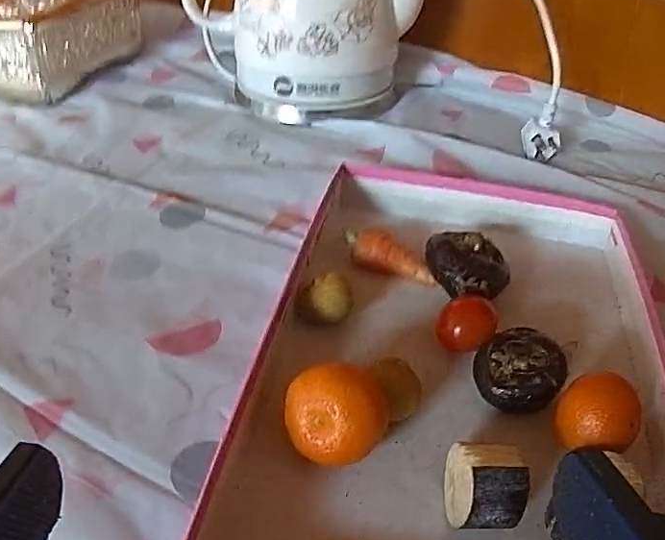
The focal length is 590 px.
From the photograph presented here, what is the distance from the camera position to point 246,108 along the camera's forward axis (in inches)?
20.11

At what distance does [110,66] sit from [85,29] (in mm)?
66

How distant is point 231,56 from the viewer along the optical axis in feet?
1.919

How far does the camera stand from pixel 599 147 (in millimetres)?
492

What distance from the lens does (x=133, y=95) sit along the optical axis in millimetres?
531

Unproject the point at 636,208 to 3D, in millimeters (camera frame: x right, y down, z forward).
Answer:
(226, -46, 396)

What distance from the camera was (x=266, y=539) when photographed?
20.2cm

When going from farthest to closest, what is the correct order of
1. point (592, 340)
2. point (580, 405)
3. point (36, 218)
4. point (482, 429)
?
point (36, 218), point (592, 340), point (482, 429), point (580, 405)

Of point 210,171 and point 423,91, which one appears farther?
point 423,91

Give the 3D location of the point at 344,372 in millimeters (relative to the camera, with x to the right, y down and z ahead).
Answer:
(5, 39, 221)

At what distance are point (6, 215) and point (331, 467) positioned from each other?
294mm

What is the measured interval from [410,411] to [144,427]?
115 millimetres

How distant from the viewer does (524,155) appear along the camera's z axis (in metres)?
0.467

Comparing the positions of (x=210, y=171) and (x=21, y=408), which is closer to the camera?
(x=21, y=408)

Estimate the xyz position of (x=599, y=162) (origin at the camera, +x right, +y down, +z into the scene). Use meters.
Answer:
(0.232, -0.093, 0.470)

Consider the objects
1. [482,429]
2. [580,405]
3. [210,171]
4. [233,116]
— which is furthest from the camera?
[233,116]

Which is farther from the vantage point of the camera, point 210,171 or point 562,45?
point 562,45

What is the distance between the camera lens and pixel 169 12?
2.214ft

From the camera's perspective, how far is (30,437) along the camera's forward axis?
228mm

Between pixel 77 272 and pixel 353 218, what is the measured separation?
17.1 cm

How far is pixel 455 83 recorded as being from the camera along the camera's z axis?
55.3cm

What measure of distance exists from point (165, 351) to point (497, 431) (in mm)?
160

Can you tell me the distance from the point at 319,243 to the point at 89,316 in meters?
0.132
